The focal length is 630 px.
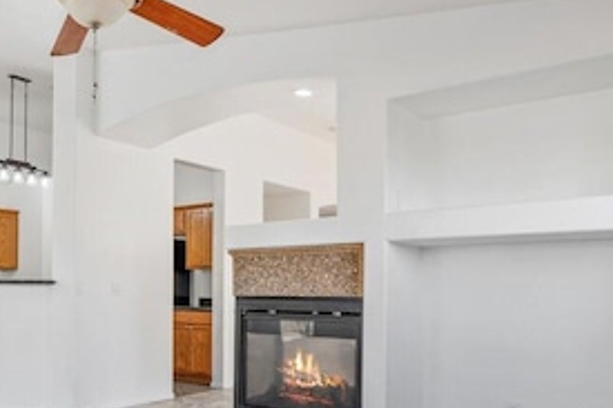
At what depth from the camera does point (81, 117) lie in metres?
5.28

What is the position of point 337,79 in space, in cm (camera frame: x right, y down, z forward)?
(15, -80, 450)

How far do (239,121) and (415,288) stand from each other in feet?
12.3

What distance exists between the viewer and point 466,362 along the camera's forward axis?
447cm

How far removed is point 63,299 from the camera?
16.5 feet

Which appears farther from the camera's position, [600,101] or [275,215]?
[275,215]

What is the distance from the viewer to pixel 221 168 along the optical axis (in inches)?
280

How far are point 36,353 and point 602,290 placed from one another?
4.10 meters

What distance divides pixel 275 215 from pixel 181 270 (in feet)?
5.69

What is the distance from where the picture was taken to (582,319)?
4201 mm

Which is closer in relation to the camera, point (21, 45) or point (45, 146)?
point (21, 45)

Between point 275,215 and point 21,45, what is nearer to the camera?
point 21,45

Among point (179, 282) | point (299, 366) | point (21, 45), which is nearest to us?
point (299, 366)

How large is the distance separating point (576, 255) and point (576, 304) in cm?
29

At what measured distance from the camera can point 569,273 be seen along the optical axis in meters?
4.27

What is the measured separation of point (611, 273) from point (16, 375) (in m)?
4.35

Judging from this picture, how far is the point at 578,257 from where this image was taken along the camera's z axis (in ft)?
14.0

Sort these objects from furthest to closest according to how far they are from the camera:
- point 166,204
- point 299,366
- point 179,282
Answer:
point 179,282 > point 166,204 > point 299,366

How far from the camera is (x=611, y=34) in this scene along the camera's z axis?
3921 mm

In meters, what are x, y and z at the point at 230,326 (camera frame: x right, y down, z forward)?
(-0.87, 1.40, 7.04)

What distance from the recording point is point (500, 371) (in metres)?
4.37

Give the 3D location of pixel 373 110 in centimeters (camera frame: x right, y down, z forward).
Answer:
(37, -57, 434)

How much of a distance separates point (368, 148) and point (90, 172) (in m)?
2.46
